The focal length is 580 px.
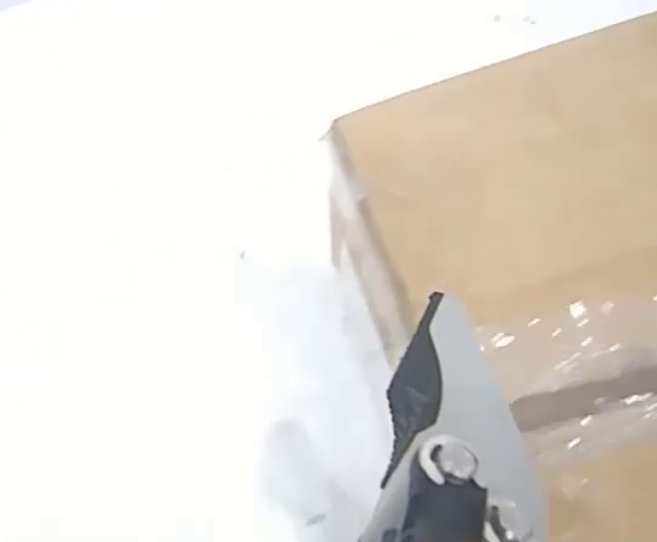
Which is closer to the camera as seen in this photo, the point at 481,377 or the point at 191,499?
the point at 481,377

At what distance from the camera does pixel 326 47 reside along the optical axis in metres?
0.43

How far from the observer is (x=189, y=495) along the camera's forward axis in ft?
1.14

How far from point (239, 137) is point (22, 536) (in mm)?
313

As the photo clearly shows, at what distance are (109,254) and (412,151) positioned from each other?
24.4cm

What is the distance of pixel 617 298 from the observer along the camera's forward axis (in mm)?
212

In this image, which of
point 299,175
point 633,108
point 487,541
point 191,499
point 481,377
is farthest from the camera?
point 299,175

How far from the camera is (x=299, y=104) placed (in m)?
0.42

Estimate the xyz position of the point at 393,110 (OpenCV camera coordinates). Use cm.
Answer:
(2.4, -6.1, 23.5)

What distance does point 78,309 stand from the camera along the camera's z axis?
1.239 ft

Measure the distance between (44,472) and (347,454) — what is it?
0.20m

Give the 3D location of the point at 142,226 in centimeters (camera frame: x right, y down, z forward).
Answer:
(-12.8, -3.2, 39.5)

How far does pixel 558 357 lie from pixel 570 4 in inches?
12.75

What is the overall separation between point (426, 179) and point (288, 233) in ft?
0.59

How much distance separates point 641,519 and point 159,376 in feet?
0.85

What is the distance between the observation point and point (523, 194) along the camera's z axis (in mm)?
225

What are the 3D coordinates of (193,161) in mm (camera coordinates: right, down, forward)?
(-94, -80, 410)

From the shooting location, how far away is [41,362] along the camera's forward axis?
14.40 inches

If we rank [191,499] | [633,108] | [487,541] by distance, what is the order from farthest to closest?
[191,499] → [633,108] → [487,541]

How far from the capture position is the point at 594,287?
0.701ft

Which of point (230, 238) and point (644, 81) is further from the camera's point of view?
point (230, 238)

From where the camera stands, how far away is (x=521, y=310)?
21.1 centimetres

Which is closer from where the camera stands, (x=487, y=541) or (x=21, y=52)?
(x=487, y=541)
